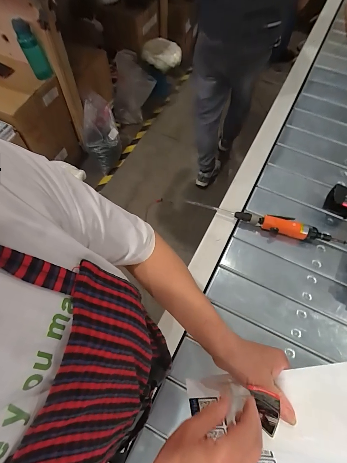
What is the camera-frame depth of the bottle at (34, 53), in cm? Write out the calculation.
Edges: (16, 18), (47, 79)
True size across the line of sight ≈ 31.6 cm
Size in pixels = √((47 - 16)² + (79 - 18)²) = 68 px
Focal length ≈ 240 px
Depth = focal length · true size / size in pixels = 240 · 31.6 / 68 = 111.5 cm
